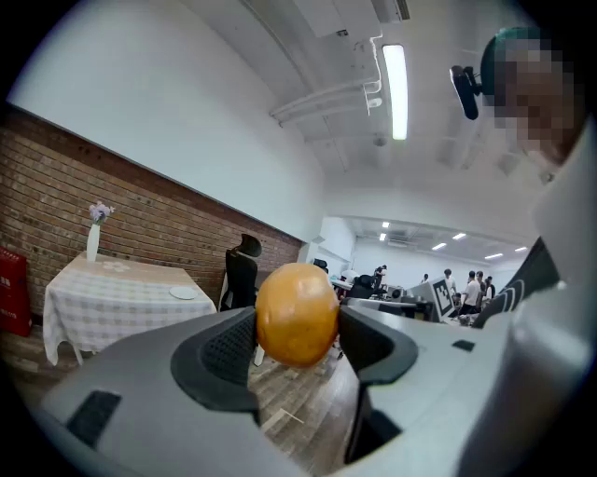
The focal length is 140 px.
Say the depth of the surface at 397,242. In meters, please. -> ~5.36 m.
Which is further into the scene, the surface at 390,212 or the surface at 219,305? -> The surface at 390,212.
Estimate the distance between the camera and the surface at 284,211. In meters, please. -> ~2.12 m.
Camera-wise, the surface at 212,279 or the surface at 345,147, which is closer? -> The surface at 212,279.
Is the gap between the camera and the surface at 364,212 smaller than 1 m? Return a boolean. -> False
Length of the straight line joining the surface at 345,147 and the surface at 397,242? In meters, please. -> ~4.94 m.
